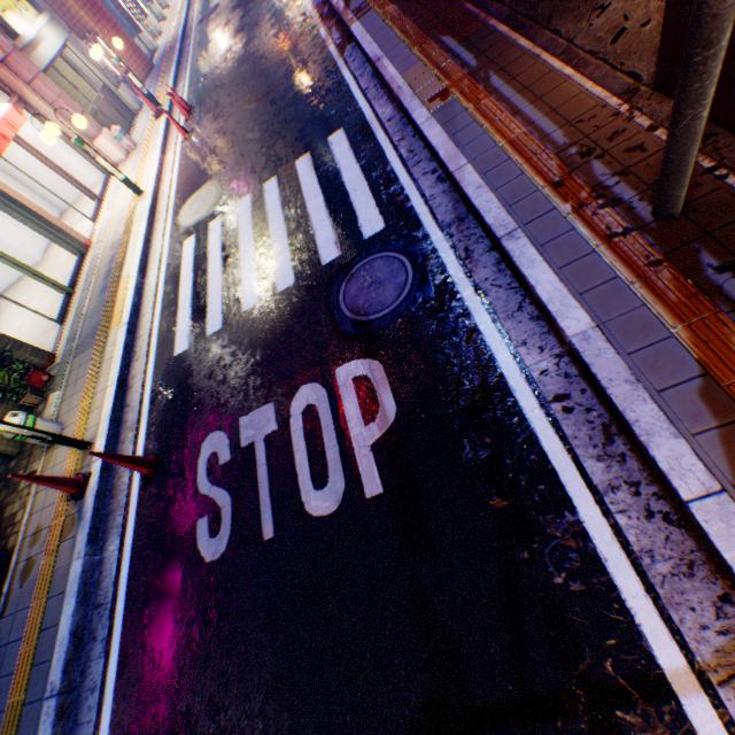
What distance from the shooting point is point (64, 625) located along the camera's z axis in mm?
4387

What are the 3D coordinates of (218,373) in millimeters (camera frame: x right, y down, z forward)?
(-2199, 93, 5434)

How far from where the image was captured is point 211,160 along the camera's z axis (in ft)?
30.5

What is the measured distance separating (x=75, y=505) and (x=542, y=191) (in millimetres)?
7342

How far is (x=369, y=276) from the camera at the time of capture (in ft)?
15.9

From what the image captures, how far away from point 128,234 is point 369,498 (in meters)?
9.43

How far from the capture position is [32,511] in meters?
5.78

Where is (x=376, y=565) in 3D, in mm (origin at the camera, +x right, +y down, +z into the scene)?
(76, 1742, 3232)

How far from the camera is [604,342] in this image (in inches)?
116

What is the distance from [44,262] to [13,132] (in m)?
4.78

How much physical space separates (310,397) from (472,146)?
3.77 metres

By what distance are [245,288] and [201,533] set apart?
3.70 meters

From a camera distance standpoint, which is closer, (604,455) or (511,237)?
(604,455)

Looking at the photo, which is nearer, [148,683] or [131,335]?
[148,683]

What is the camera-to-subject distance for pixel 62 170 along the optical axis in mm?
10508

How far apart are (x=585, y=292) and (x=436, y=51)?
17.8 ft

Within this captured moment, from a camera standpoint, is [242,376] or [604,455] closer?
[604,455]

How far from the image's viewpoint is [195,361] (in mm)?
5848

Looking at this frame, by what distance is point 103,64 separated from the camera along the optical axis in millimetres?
13625

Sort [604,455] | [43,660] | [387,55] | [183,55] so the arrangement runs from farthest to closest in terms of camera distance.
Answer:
[183,55] > [387,55] > [43,660] > [604,455]

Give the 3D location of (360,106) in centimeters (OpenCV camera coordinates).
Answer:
(-14, -493, 693)

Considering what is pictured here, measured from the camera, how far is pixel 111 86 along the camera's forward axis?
1366 cm

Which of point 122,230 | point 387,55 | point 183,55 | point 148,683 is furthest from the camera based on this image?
point 183,55
